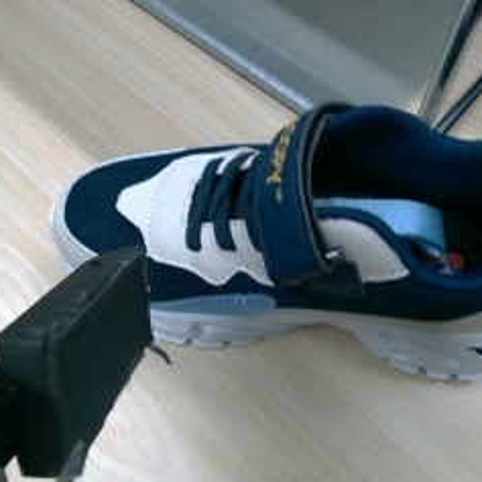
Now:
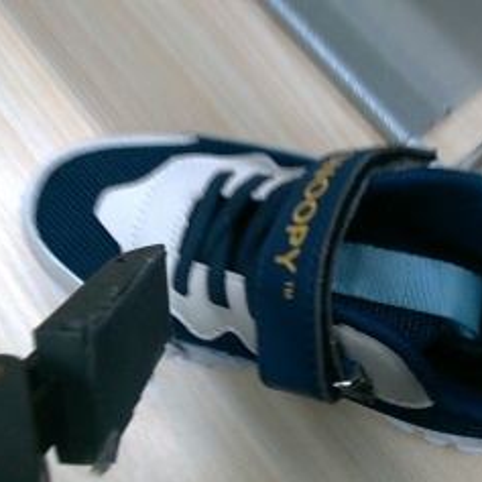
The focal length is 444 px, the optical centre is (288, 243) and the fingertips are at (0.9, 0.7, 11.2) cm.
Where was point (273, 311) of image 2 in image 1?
[271, 219]
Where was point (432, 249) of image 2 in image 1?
[390, 191]
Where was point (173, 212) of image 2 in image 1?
[180, 196]
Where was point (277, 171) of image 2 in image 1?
[255, 151]
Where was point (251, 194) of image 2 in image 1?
[239, 166]
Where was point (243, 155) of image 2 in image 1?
[228, 149]
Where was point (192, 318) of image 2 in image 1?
[205, 268]
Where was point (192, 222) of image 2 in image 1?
[195, 199]
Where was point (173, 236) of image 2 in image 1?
[182, 213]
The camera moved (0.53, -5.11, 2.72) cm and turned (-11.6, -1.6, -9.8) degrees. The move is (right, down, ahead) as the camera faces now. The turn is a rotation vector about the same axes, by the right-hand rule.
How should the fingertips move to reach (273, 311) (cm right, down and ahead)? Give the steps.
Same point in image 1: (271, 219)
Lens distortion: small
Without the rotation = (271, 219) rotated by (11.6, 1.6, 9.8) degrees = (295, 125)
Shift in y = 125 - 311 = -186 px
Pixels from centre = 125 - 243 = -118 px
Depth = (focal length * move down - pixels from centre * move ahead) / shift = (444 * (-5.11) - (-118) * 2.72) / (-186) = (-2268.84 - (-320.96)) / (-186) = -1947.88 / (-186) = 10.5 cm
Right of the camera = (x - centre x) * depth / focal length = (273 - 288) * 10.5 / 444 = -0.4 cm
Down from the camera = (y - centre y) * depth / focal length = (311 - 243) * 10.5 / 444 = 1.6 cm
From the fingertips = (right, down, depth) - fingertips = (-0.4, 1.6, 10.5) - (0.9, 0.7, 11.2) = (-1.3, 0.9, -0.7) cm
Is that point where the fingertips would close? yes
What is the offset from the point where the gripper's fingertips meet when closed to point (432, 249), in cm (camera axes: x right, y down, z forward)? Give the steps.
Same point in image 1: (390, 191)
Lens distortion: small
Without the rotation = (390, 191) rotated by (11.6, 1.6, 9.8) degrees = (423, 117)
Shift in y = 117 - 249 = -132 px
Pixels from centre = 117 - 243 = -126 px
Depth = (focal length * move down - pixels from centre * move ahead) / shift = (444 * (-5.11) - (-126) * 2.72) / (-132) = (-2268.84 - (-342.72)) / (-132) = -1926.12 / (-132) = 14.6 cm
Right of the camera = (x - centre x) * depth / focal length = (432 - 288) * 14.6 / 444 = 4.7 cm
Down from the camera = (y - centre y) * depth / focal length = (249 - 243) * 14.6 / 444 = 0.2 cm
From the fingertips = (right, down, depth) - fingertips = (4.7, 0.2, 14.6) - (0.9, 0.7, 11.2) = (3.8, -0.5, 3.4) cm
Is that point where the fingertips would close? no
